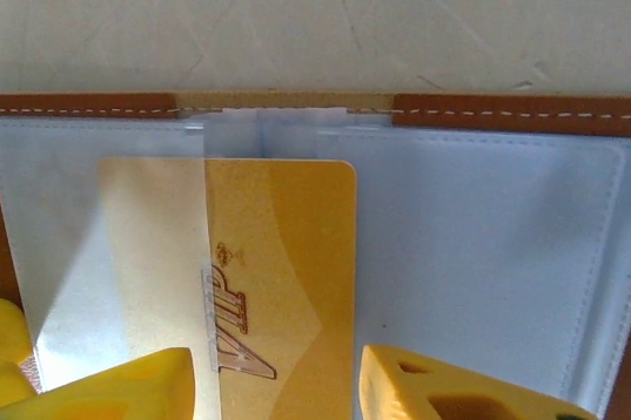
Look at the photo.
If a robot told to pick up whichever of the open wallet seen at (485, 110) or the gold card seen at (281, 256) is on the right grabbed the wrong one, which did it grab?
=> the gold card
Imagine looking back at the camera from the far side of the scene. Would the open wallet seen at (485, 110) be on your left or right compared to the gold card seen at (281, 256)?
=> left
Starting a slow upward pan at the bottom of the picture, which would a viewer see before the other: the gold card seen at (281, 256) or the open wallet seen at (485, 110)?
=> the gold card
